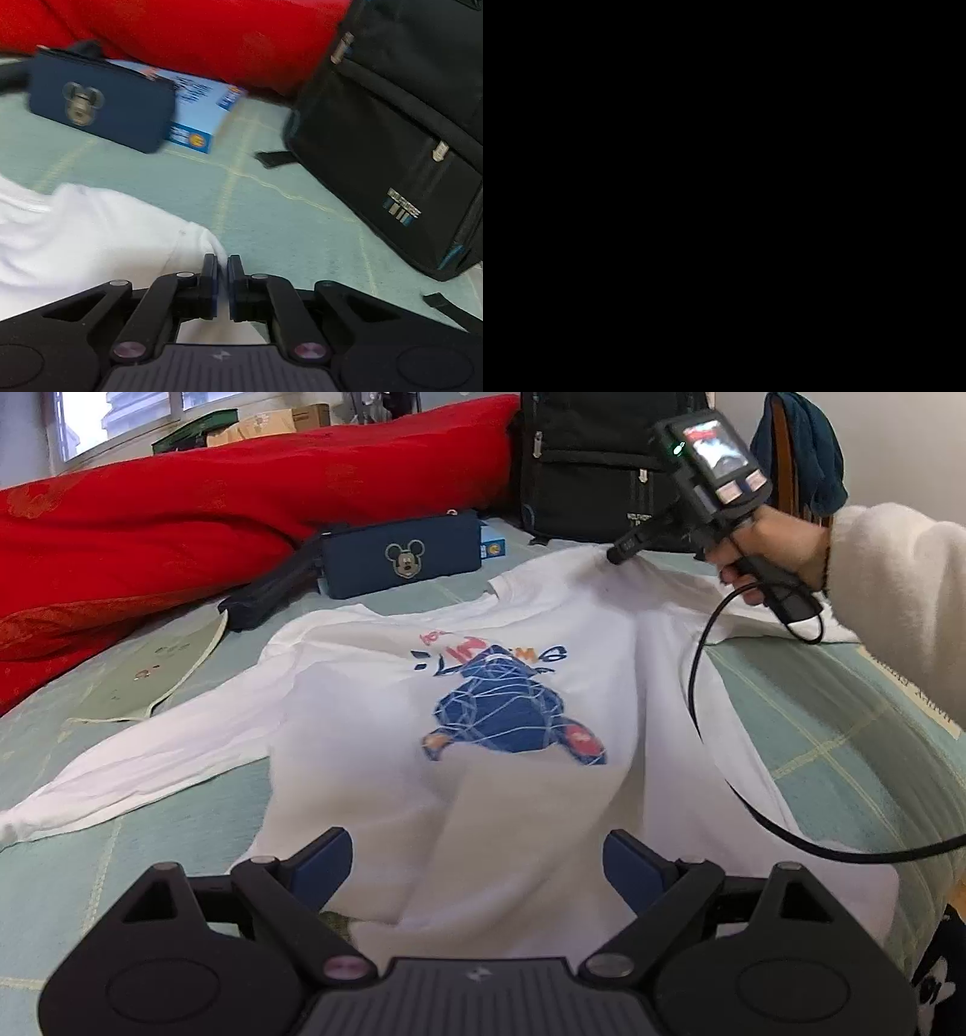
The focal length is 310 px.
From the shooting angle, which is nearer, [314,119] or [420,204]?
[420,204]

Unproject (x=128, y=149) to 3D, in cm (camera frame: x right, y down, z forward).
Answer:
(-11.7, -4.8, 30.0)

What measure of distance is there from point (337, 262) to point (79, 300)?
232 mm

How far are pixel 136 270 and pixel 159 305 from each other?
8.5 centimetres

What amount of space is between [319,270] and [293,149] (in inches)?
7.39

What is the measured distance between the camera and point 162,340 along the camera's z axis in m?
0.06

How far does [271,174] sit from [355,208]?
104 millimetres

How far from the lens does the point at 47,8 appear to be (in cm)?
36.4

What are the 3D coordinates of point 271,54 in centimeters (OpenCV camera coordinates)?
(4.6, -20.9, 41.9)

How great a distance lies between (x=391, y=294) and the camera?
250mm

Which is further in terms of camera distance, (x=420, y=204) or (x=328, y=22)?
(x=328, y=22)

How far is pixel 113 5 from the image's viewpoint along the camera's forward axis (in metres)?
0.36

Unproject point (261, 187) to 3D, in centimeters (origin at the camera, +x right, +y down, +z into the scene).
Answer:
(2.0, -0.9, 31.4)

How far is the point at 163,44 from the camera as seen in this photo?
1.311ft

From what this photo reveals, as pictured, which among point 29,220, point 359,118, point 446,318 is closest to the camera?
point 29,220

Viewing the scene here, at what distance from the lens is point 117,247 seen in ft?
0.53

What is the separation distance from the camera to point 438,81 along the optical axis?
0.26 metres

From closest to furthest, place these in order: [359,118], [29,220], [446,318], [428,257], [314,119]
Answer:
[29,220] < [446,318] < [428,257] < [359,118] < [314,119]

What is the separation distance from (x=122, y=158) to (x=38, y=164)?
85mm

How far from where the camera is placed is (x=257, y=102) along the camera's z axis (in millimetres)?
500

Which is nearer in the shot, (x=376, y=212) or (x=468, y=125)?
(x=468, y=125)

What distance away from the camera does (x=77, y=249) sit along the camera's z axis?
15.7 cm

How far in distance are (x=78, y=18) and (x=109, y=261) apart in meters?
0.43
